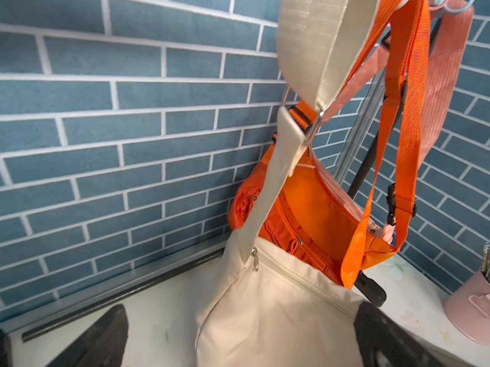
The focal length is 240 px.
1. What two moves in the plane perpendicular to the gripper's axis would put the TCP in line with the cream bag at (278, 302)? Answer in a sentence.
Shift 0.045 m to the right and 0.174 m down.
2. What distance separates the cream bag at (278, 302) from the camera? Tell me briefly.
Close to 0.287 m.
